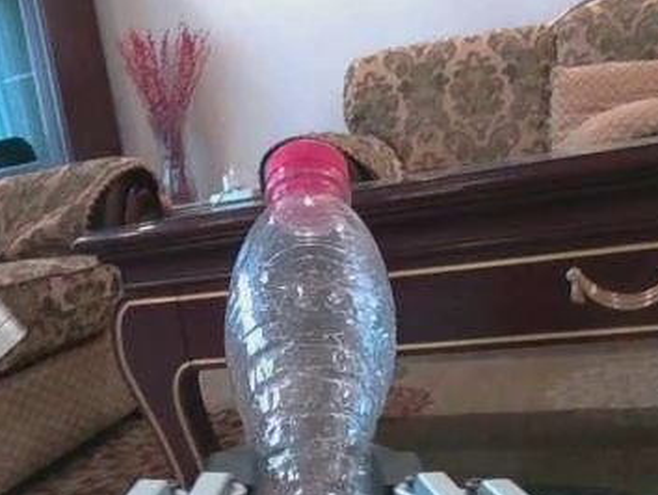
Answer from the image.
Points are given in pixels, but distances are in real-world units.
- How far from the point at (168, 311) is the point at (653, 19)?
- Measured point to point, the point at (653, 19) and the point at (168, 311) are 212 centimeters apart.
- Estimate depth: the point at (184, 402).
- The range from the camera to the point at (184, 402) is 101 centimeters.
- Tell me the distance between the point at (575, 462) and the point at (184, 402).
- The vector from the point at (575, 462) to the point at (184, 402) has a length of 67 centimeters.
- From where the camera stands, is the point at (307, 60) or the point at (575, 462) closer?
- In the depth comparison of the point at (307, 60) and the point at (575, 462), the closer one is the point at (575, 462).
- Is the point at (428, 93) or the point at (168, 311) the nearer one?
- In the depth comparison of the point at (428, 93) and the point at (168, 311), the closer one is the point at (168, 311).
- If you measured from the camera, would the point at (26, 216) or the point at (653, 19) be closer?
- Weighing the point at (26, 216) against the point at (653, 19) for camera distance, the nearer is the point at (26, 216).
